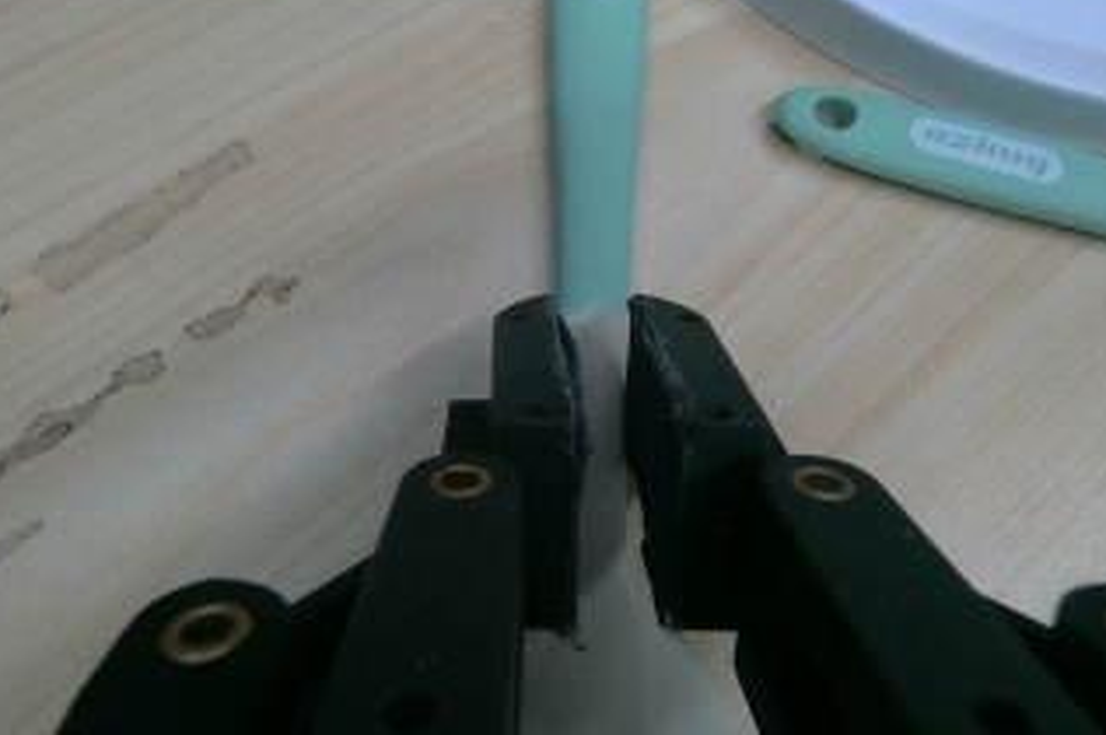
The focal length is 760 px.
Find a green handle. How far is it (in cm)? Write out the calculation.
Location: (964, 159)
Endpoints: (1014, 212), (1035, 138)
Apparent size = sqrt((1035 - 1014)^2 + (212 - 138)^2) = 77 px
Physical size ≈ 1.3 cm
Depth = focal length * physical size / apparent size = 760 * 1.3 / 77 = 12.8 cm
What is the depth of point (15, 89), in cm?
13.6
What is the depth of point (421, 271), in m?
0.12
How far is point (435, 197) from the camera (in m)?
0.13
